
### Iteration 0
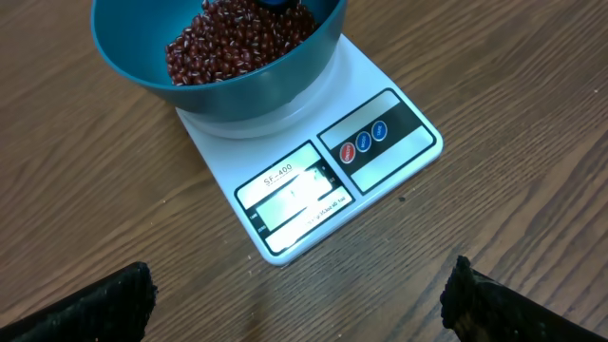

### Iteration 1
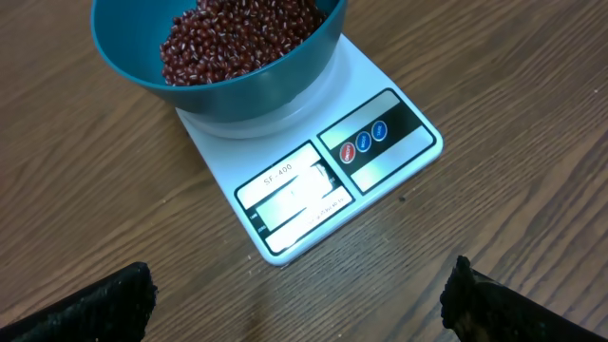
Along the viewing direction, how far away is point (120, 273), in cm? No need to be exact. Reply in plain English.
Close to 8 cm.

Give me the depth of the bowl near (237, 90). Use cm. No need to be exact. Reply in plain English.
Roughly 16 cm from the viewpoint.

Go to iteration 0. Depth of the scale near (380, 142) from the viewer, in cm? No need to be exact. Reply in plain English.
About 22 cm.

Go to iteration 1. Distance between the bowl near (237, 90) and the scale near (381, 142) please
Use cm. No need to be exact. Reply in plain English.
My estimate is 11 cm.

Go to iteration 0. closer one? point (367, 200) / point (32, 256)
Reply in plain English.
Point (367, 200) is nearer the lens.

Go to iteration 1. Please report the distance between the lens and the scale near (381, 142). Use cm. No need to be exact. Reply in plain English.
22 cm or so.

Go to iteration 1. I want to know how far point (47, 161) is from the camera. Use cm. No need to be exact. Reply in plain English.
About 29 cm from the camera.

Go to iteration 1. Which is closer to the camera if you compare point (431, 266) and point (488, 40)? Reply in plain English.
Point (431, 266), by the look of it.

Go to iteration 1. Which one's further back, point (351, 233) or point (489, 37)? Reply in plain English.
point (489, 37)

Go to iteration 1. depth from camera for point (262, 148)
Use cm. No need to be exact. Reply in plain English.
Estimated at 23 cm.

